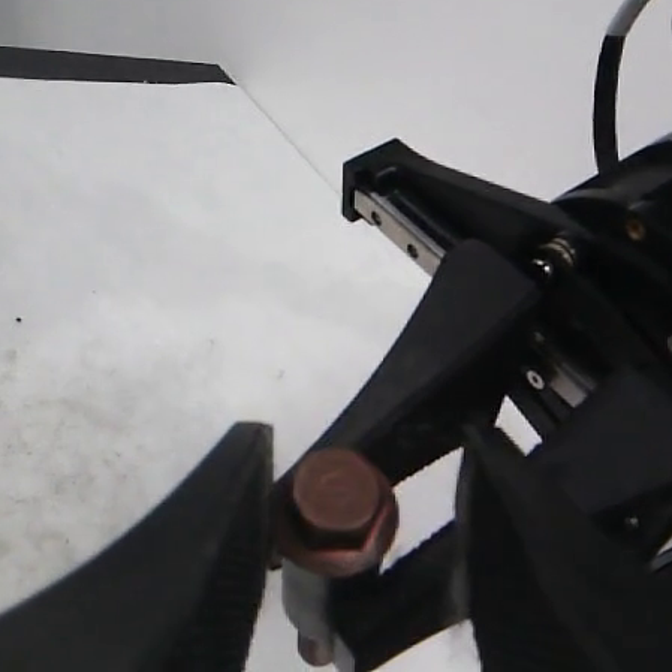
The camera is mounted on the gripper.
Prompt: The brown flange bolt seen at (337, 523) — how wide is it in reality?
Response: 1.8 cm

